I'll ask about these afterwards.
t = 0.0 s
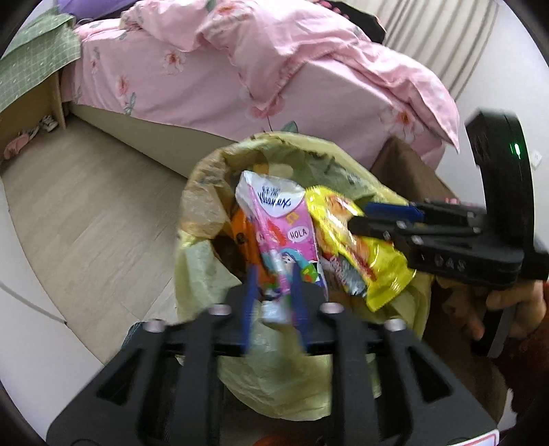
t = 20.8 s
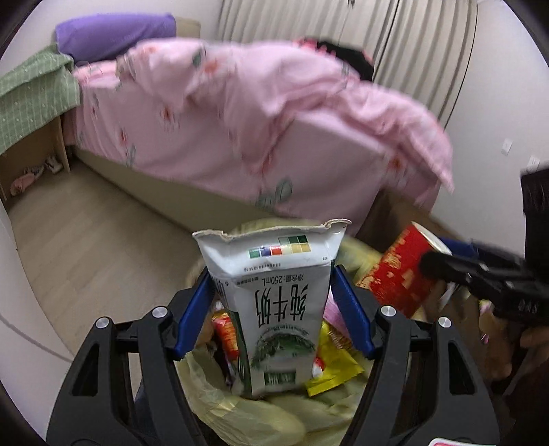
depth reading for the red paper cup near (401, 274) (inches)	5.3
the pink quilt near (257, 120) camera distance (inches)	14.9
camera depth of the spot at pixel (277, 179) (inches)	20.0
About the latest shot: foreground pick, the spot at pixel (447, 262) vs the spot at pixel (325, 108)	spot at pixel (447, 262)
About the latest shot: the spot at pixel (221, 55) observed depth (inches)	12.5
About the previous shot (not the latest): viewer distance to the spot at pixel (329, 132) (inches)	17.3
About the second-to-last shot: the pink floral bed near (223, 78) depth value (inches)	16.9
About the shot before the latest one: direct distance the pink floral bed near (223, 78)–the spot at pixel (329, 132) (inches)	11.5
